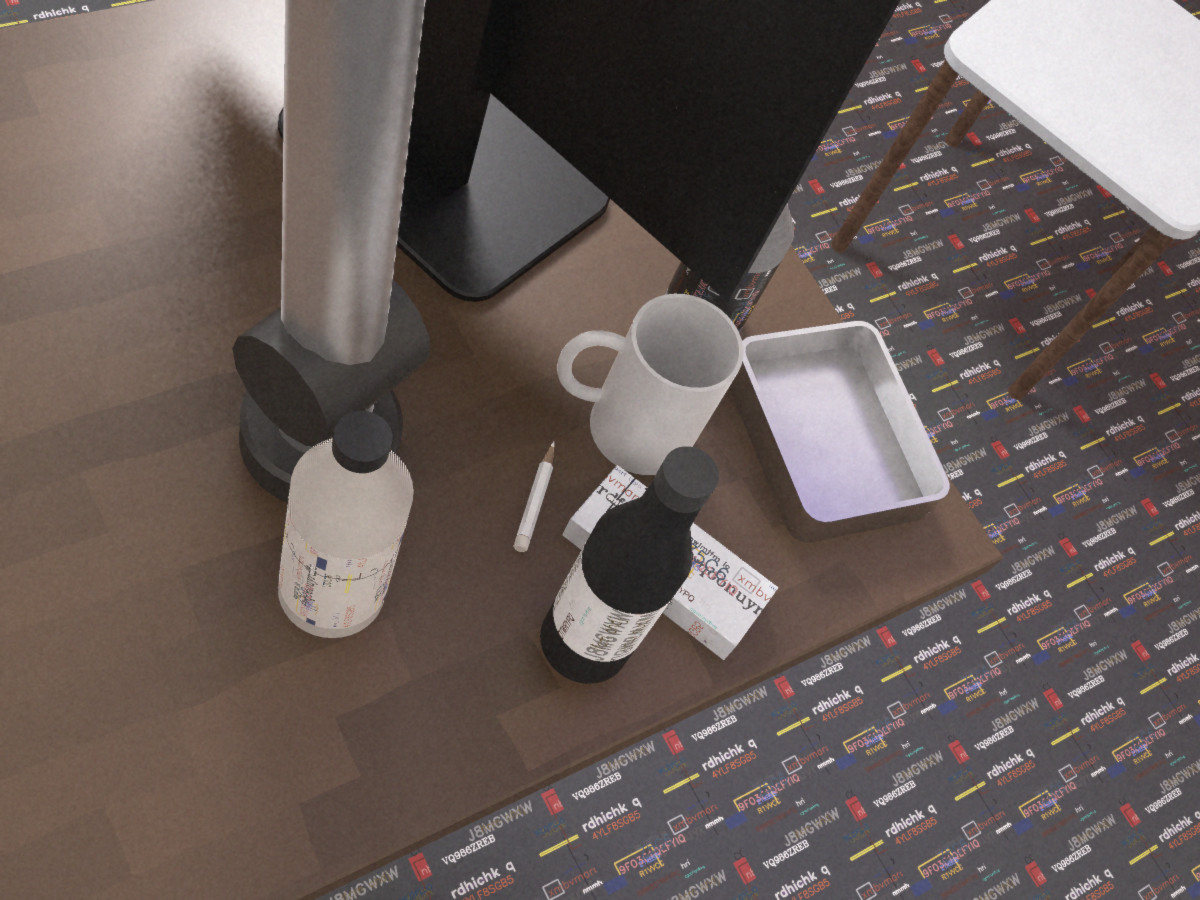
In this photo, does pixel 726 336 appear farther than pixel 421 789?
Yes

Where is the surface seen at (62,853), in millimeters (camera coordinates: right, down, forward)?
(-296, 222, 772)

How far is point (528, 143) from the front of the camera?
1.095 meters

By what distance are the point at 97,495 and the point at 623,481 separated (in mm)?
337

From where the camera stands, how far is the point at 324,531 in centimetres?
75.2

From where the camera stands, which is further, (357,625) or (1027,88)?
(1027,88)

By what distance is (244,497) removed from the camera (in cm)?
90.1

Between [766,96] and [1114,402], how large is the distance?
1.714 meters

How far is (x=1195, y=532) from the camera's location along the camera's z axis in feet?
7.374

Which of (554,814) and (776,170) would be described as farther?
(554,814)

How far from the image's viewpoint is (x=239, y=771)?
816 mm

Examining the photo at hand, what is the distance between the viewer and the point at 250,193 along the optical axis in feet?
3.344

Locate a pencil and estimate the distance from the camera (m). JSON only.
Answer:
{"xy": [534, 502], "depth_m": 0.941}

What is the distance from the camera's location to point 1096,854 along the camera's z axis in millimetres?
1925

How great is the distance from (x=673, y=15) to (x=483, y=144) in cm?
29.2

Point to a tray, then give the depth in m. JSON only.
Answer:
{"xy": [836, 431], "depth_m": 1.040}

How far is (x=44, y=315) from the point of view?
93.0 cm

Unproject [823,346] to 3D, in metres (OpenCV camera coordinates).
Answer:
(0.170, -0.079, 1.068)

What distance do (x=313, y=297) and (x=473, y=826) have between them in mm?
1124
